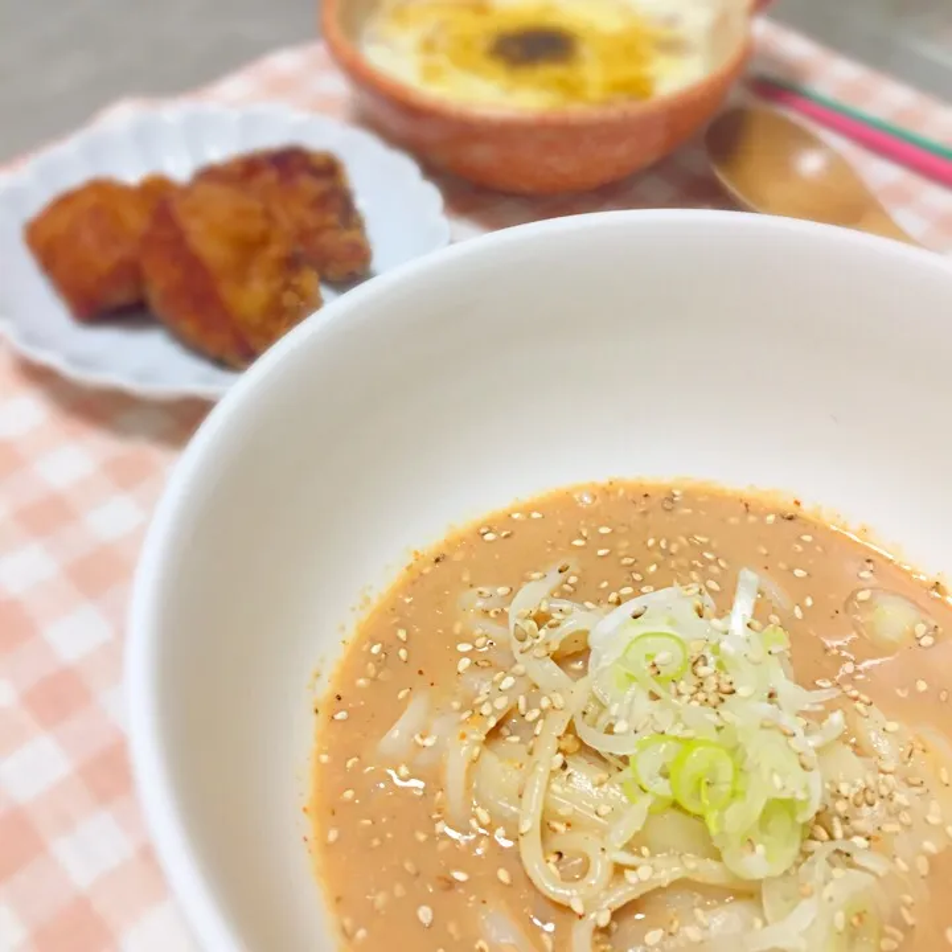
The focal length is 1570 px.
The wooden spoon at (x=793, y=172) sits 0.420m from the camera.
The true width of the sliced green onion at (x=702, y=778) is 0.012m.
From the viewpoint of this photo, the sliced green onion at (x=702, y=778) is 0.286m away.
